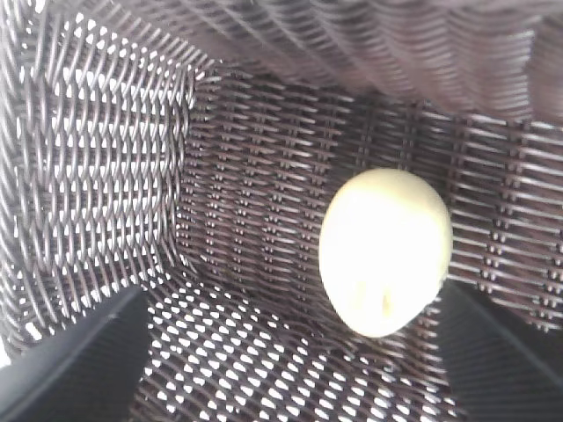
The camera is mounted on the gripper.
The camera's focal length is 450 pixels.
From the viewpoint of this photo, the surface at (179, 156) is 27.8 centimetres away.
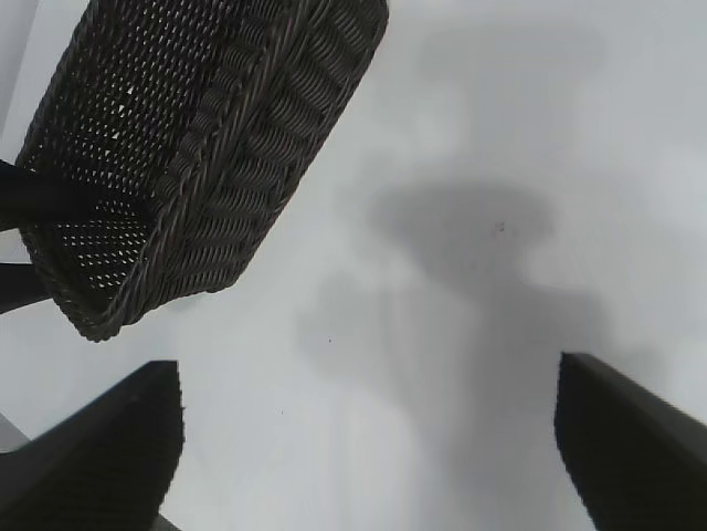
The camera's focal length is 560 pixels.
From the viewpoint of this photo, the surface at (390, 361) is 31.6 centimetres away.
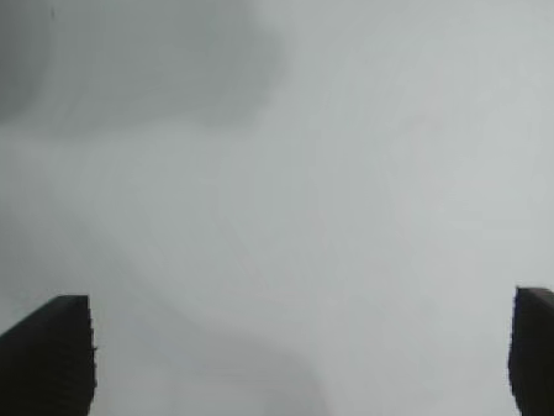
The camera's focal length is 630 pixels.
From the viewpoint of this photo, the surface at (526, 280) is 33.4 centimetres away.
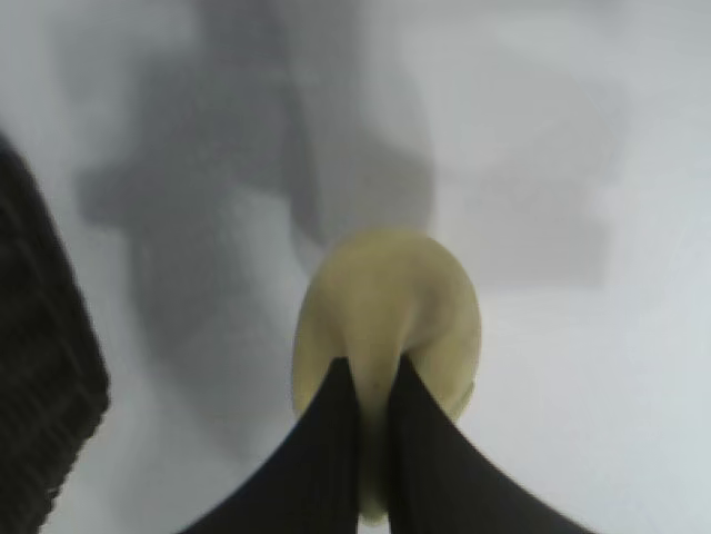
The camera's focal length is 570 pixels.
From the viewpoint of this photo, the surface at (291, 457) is 8.1 centimetres away.
